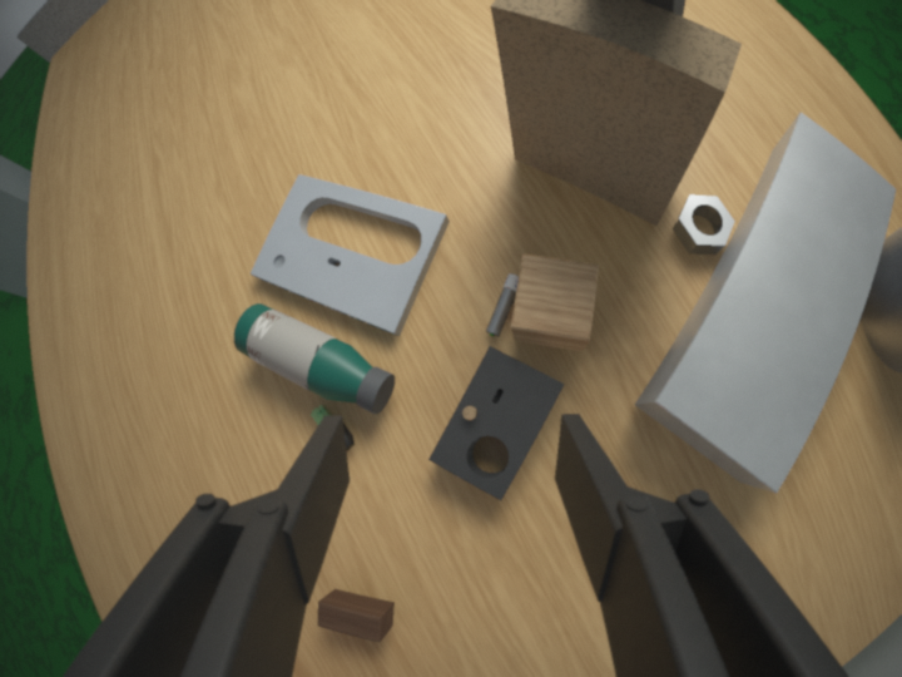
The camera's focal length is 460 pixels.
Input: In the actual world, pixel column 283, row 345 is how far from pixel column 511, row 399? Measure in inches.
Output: 6
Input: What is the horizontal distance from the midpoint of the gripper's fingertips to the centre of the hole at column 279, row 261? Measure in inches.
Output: 9
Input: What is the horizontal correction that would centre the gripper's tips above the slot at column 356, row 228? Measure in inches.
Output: 7
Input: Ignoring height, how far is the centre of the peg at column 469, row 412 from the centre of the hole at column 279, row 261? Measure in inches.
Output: 8
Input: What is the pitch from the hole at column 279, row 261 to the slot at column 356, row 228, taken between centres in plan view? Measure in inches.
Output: 3
